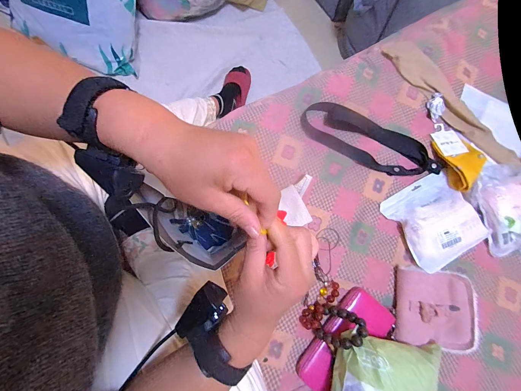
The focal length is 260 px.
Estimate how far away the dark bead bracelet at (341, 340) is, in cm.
44.2
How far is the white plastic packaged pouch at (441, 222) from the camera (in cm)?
51.0
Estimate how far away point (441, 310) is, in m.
0.468
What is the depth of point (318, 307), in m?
0.467
